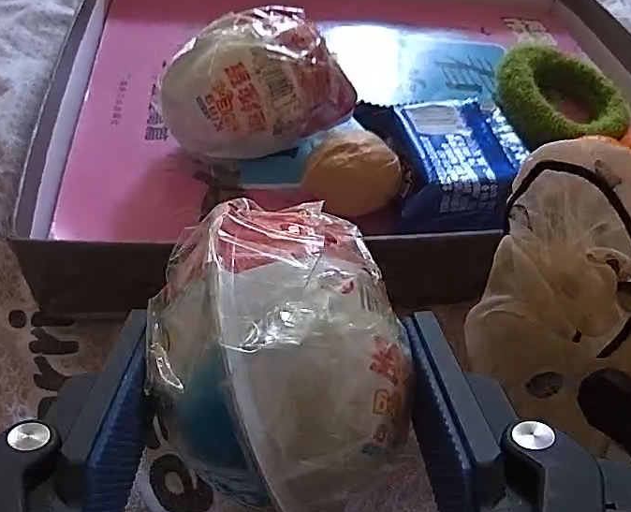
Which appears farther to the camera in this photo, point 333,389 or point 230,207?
point 230,207

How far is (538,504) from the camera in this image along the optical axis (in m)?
0.07

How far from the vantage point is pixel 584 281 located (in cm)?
13.4

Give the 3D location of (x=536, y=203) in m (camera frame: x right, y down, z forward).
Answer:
(0.059, -0.013, 0.147)

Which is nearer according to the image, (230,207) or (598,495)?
(598,495)

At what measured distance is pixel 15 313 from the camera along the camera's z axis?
6.78 inches

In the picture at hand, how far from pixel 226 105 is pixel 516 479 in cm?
15.6

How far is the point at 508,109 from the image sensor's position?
25.5cm

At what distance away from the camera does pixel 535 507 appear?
71mm

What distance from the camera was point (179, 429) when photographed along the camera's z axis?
9.7cm

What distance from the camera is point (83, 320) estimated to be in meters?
0.18

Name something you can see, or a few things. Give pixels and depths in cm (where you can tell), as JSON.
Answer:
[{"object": "blue foil packet", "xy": [452, 156], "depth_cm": 20.0}, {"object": "plastic-wrapped white-and-red round snack pack", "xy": [284, 367], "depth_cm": 9.1}, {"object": "fuzzy green ring", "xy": [564, 95]}]

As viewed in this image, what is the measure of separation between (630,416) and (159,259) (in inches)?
5.20

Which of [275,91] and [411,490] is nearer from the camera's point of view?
[411,490]

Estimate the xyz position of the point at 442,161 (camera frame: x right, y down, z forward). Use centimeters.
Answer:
(4.5, -3.2, 19.7)

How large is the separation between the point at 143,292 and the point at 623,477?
0.450 feet

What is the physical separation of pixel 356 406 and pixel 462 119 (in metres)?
0.15

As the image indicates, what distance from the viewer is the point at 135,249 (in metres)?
0.15
